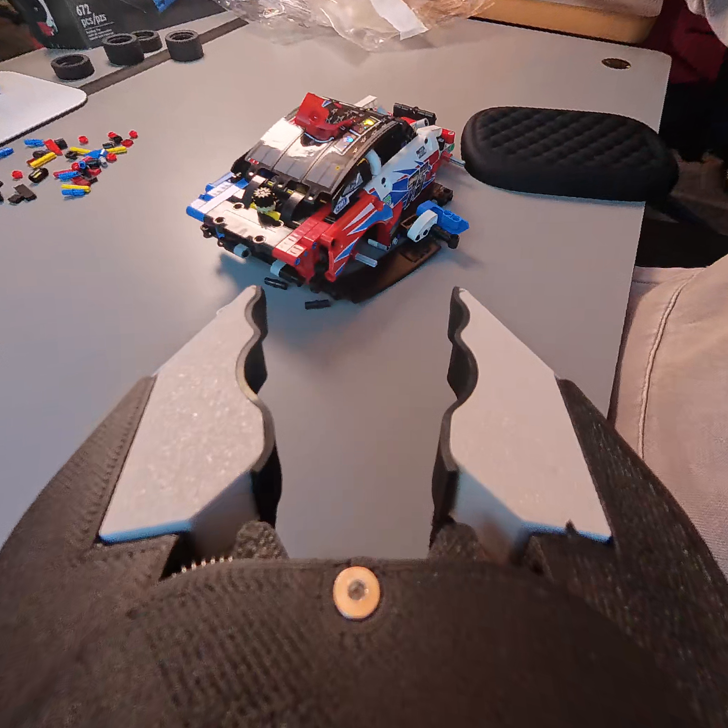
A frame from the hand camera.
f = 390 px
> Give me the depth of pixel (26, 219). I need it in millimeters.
299 mm
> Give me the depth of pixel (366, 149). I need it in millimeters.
237 mm
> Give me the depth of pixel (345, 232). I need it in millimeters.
231 mm
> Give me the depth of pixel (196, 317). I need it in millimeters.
252 mm
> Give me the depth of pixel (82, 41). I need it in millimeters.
475 mm
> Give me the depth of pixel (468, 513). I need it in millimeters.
74 mm
